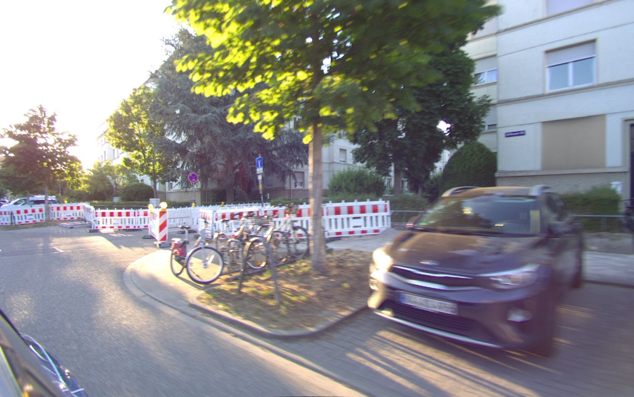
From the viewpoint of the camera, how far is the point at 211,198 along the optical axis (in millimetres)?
29664

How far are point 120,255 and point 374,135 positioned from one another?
8991mm

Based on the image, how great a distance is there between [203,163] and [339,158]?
18305 millimetres

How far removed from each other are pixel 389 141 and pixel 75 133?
68.6ft

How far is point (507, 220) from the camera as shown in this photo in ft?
12.7

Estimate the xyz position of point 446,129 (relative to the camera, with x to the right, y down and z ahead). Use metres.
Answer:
(4.93, -2.40, 12.05)

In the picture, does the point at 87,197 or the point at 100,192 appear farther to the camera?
the point at 87,197

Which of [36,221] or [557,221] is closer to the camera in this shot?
[557,221]

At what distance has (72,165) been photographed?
21.9 meters

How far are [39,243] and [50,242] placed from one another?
0.42 metres

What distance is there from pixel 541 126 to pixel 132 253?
15696mm

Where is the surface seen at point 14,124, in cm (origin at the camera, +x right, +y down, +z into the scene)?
(-1729, -410, 1912)

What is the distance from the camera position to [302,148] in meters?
26.9

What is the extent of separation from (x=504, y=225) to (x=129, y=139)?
26.1 metres

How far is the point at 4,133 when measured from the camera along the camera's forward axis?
63.4 ft

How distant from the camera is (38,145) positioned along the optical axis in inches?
794

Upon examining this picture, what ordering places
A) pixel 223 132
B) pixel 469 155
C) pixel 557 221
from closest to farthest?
pixel 557 221, pixel 469 155, pixel 223 132

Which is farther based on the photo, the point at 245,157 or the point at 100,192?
the point at 100,192

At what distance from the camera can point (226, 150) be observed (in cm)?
2250

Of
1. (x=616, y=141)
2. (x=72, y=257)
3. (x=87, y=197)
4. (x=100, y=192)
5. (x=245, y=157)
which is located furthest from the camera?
(x=87, y=197)

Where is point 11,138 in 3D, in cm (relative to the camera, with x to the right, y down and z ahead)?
(-1738, -330, 1901)

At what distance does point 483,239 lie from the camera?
10.1ft

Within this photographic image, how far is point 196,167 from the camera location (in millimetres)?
25133
